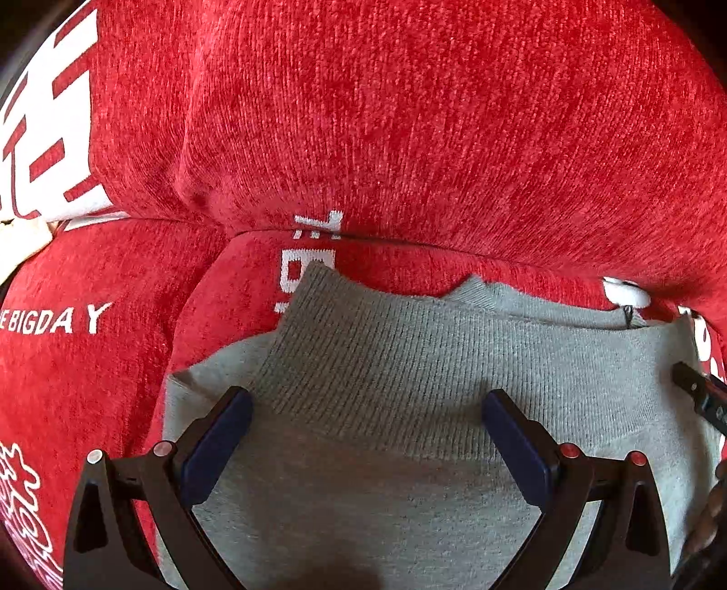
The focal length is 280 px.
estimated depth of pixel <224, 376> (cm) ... 11.9
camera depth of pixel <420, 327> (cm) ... 13.5
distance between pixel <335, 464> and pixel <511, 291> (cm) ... 13.2
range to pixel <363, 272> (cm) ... 15.8
